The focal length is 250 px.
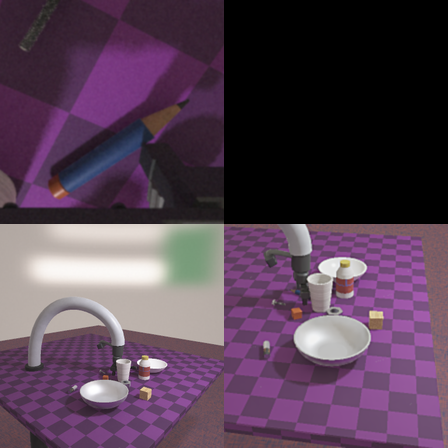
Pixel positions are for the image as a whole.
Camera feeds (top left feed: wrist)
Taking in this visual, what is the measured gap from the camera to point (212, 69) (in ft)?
0.481

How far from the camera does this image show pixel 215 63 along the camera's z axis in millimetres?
146

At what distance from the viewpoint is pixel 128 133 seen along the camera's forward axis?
140mm

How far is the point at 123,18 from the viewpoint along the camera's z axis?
0.125 m
